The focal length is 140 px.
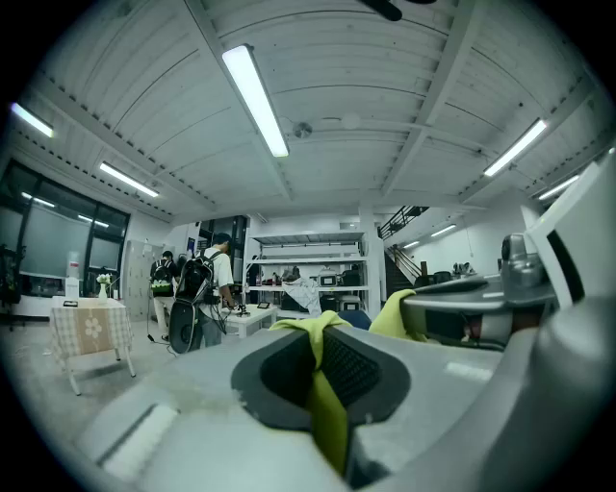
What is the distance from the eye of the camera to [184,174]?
6.079ft

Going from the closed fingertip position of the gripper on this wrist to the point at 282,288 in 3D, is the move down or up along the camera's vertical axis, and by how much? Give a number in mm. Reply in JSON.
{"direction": "down", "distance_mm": 499}

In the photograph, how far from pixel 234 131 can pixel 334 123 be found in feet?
3.844

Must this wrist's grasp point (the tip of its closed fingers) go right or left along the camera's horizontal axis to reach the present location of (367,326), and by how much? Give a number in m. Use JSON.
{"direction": "right", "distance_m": 0.517}

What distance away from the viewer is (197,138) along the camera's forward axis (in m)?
1.288

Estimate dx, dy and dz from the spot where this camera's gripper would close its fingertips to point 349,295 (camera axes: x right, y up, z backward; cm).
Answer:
(57.8, -64.2, -203.0)

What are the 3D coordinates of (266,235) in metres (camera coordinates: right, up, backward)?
(-0.711, 0.226, -2.209)

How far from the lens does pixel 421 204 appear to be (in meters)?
2.462

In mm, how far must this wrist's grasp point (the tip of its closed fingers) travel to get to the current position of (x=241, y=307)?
1508

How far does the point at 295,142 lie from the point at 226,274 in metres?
1.741

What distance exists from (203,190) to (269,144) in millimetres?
2079

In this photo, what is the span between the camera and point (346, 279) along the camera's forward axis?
2.065 meters

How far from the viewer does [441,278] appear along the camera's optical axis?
1762mm

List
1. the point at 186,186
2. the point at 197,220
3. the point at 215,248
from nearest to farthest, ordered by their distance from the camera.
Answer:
the point at 215,248 → the point at 186,186 → the point at 197,220

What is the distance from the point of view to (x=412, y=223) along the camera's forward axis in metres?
4.508

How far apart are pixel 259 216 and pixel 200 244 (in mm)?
3738

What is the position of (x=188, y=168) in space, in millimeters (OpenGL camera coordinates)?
(-1994, 1325, -1747)

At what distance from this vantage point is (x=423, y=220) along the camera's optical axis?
393.3 cm

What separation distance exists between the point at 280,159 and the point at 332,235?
140.7 cm

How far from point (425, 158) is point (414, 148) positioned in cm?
59.2

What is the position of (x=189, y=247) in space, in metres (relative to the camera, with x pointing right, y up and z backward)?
(-3.977, 0.094, -3.912)

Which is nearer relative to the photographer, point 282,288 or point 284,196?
point 282,288

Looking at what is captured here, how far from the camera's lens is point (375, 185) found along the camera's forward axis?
8.136 feet

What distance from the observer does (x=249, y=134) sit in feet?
4.113

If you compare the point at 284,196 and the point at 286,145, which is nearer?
the point at 286,145

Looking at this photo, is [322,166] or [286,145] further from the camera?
[322,166]

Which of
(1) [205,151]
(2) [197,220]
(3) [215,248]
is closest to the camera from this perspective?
(3) [215,248]
